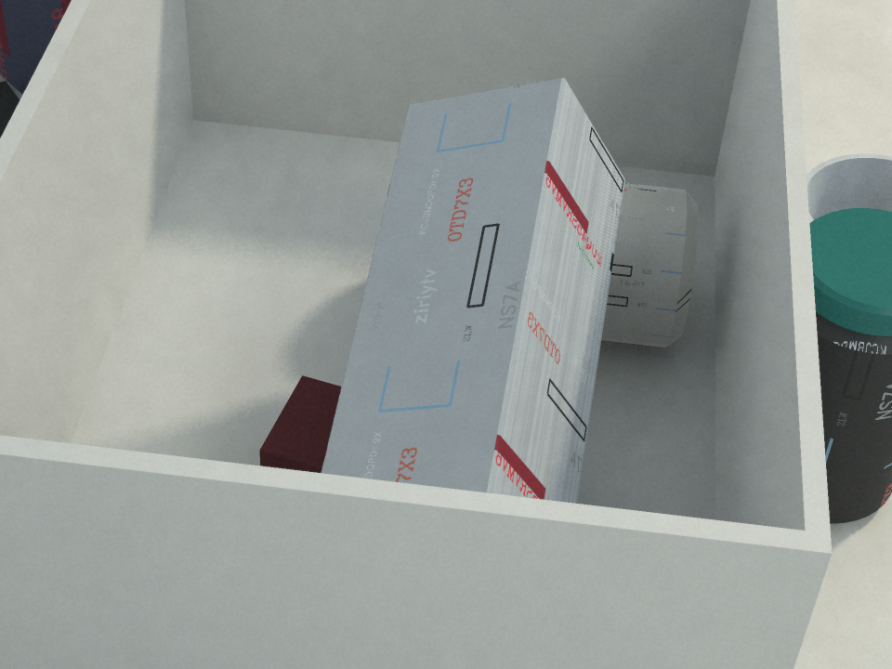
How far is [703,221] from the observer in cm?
86.0

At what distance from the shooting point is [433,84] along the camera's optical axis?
2.845 ft

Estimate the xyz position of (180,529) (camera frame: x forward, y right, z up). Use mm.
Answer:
(517, -83, -61)

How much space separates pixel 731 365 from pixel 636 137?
0.648ft

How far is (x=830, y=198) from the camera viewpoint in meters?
0.771

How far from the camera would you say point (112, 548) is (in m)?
0.528

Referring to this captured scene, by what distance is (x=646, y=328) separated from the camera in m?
0.753

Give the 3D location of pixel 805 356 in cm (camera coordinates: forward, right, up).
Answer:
(54.9, 12.0, -0.7)

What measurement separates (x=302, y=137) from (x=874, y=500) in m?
0.368

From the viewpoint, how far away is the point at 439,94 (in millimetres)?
871

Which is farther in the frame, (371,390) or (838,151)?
(838,151)

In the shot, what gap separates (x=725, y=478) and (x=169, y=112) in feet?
1.133

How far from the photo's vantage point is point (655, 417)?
0.757 m

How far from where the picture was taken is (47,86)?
63.9cm

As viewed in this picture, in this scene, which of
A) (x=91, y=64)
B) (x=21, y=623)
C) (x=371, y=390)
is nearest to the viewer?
(x=21, y=623)

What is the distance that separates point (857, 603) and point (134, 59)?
0.403m

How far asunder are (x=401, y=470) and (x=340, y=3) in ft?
1.107

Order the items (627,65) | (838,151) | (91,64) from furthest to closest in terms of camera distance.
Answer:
(838,151)
(627,65)
(91,64)

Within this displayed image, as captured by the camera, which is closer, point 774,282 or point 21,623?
point 21,623

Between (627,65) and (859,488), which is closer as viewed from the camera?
(859,488)

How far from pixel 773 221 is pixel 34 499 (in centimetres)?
29.9

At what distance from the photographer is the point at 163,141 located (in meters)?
0.837

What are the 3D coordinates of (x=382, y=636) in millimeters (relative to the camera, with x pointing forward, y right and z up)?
(544, -21, -99)
